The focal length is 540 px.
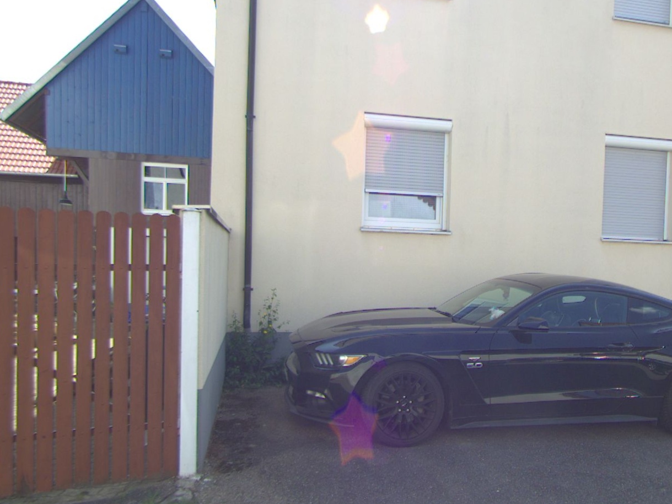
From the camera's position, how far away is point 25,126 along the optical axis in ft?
56.5

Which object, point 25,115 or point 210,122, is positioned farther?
point 25,115

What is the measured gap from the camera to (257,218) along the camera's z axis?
654cm

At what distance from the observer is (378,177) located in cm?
687

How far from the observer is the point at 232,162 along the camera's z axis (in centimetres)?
649

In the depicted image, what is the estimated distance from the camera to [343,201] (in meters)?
6.69

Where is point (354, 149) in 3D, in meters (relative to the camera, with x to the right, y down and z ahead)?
(0.24, -1.20, 6.69)

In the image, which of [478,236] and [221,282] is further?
[478,236]

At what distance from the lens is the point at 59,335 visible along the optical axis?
132 inches

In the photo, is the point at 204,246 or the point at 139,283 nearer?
the point at 139,283

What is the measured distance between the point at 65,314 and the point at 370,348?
208cm

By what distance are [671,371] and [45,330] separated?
4.84 m

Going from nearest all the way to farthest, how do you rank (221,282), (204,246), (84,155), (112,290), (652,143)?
1. (112,290)
2. (204,246)
3. (221,282)
4. (652,143)
5. (84,155)

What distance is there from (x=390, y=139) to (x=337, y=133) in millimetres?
712

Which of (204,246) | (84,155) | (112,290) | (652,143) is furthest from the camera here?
(84,155)

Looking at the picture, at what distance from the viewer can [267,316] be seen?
6.57m

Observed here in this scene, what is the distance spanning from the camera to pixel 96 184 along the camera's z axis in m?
15.7

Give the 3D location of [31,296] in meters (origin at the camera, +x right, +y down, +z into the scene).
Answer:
(-1.75, 0.25, 3.30)

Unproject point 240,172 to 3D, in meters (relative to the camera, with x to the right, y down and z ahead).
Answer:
(-1.11, -0.89, 6.52)

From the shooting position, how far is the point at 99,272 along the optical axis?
135 inches

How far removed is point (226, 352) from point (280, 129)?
2.59m

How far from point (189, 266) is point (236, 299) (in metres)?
2.99

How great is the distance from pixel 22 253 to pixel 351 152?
411 centimetres
